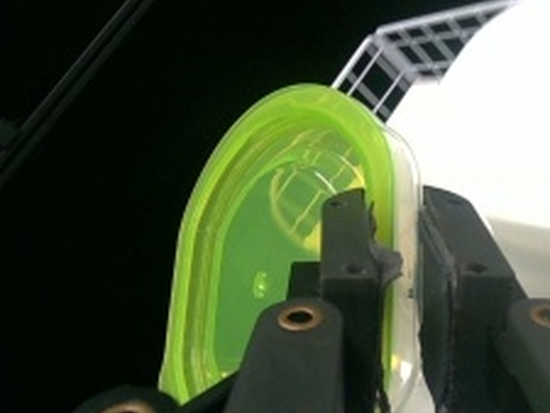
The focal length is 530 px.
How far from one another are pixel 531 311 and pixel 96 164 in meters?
1.122

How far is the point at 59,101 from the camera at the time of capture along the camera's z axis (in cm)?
108.2

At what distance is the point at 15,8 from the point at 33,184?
0.325 metres

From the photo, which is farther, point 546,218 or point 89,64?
point 89,64

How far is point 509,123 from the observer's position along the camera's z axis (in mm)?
193

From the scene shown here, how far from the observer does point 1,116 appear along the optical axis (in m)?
1.070

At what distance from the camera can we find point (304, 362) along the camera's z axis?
0.065 m

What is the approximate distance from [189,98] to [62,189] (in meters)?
0.309

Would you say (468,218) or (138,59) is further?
(138,59)

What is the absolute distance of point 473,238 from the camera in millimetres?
86

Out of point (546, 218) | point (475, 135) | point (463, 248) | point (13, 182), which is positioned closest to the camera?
point (463, 248)

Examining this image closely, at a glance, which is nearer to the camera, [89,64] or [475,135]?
[475,135]

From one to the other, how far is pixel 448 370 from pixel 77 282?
45.97 inches

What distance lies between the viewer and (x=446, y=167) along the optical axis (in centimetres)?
20.7

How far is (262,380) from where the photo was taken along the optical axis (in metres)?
0.063

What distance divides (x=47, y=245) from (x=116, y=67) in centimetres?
38.0

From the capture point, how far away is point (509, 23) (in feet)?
0.754

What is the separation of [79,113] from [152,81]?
153 mm

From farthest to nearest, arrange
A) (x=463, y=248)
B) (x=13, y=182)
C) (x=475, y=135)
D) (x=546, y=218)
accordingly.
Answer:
(x=13, y=182), (x=475, y=135), (x=546, y=218), (x=463, y=248)

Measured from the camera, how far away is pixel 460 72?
0.237 meters

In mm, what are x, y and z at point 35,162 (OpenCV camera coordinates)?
(-452, -84, 1082)

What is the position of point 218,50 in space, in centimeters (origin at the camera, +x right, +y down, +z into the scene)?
(-11.4, -33.1, 114.6)

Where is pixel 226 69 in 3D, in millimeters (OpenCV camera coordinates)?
(-100, -294, 1161)
